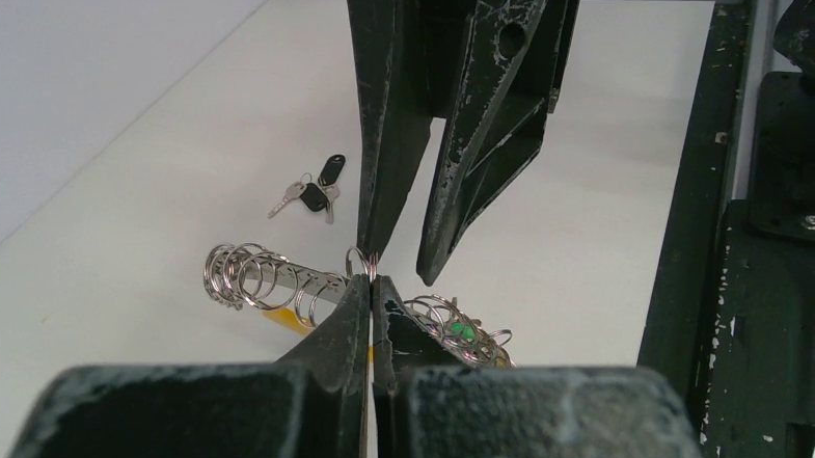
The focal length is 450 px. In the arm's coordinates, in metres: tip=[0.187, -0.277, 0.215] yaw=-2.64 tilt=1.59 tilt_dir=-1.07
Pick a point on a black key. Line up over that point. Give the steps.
Black key: pixel (333, 167)
Going straight down, the gripper lands at: (445, 449)
Error right in the picture ~ -0.092 m
Error up in the picture ~ 0.292 m
Picture right, in the arm's axes = (cos(yaw), sin(yaw)) = (cos(-2.64), sin(-2.64)) = (-0.877, -0.481)
Picture up, in the arm's axes = (-sin(yaw), cos(yaw)) = (0.481, -0.877)
Move = error right * picture right + error up * picture up = -0.092 * (-0.877, -0.481) + 0.292 * (0.481, -0.877) = (0.221, -0.212) m
Goal = tip + move = (0.187, -0.277) + (0.221, -0.212) = (0.408, -0.489) m
Distance to move = sqrt(0.221**2 + (-0.212)**2) = 0.306 m
Lined up already (within 0.02 m)? 0.306 >= 0.02, so no
